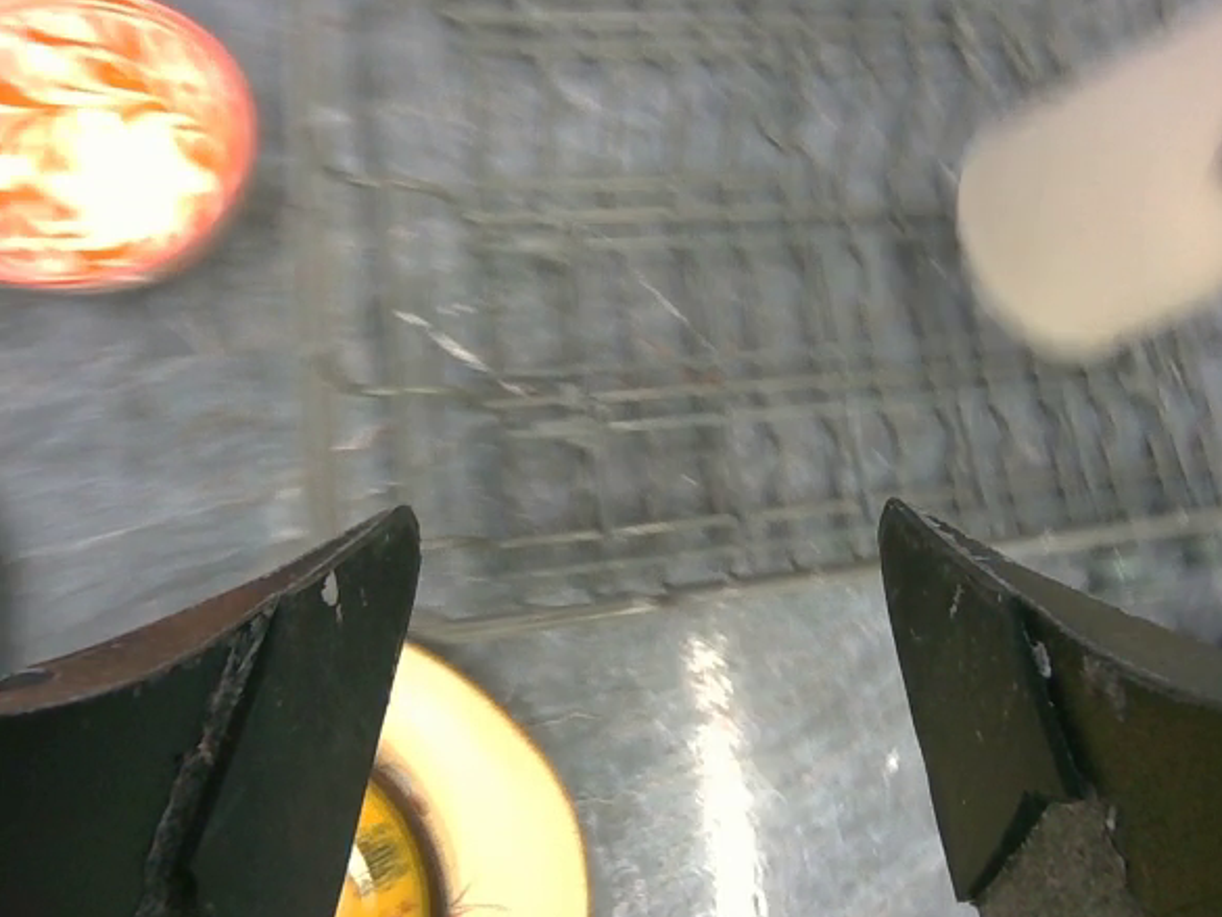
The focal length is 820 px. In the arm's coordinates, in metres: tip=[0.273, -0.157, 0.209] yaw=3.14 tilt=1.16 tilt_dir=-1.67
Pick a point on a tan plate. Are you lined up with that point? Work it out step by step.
Tan plate: at (494, 809)
Going straight down, the gripper lands at: (551, 597)
Offset right in the image ≈ -0.021 m
Offset up in the image ≈ -0.076 m
Image right, in the arm's axes = (cos(yaw), sin(yaw)) = (cos(3.14), sin(3.14)) = (-1.000, 0.002)
Image up, in the arm's axes = (-sin(yaw), cos(yaw)) = (-0.002, -1.000)
Move = offset right * image right + offset up * image up = -0.021 * (-1.000, 0.002) + (-0.076) * (-0.002, -1.000) = (0.021, 0.076) m
New position = tip + move = (0.273, -0.157) + (0.021, 0.076) = (0.294, -0.081) m
Distance to move = sqrt(0.021^2 + 0.076^2) = 0.079 m
Lined up (within 0.02 m)? 0.079 >= 0.02, so no
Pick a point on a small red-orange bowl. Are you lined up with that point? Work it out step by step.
Small red-orange bowl: at (113, 107)
Going straight down, the gripper lands at: (551, 597)
Offset right in the image ≈ -0.181 m
Offset up in the image ≈ 0.186 m
Image right, in the arm's axes = (cos(yaw), sin(yaw)) = (cos(3.14), sin(3.14)) = (-1.000, 0.002)
Image up, in the arm's axes = (-sin(yaw), cos(yaw)) = (-0.002, -1.000)
Move = offset right * image right + offset up * image up = -0.181 * (-1.000, 0.002) + 0.186 * (-0.002, -1.000) = (0.181, -0.186) m
New position = tip + move = (0.273, -0.157) + (0.181, -0.186) = (0.454, -0.343) m
Distance to move = sqrt(0.181^2 + (-0.186)^2) = 0.260 m
Lined up (within 0.02 m)? 0.260 >= 0.02, so no
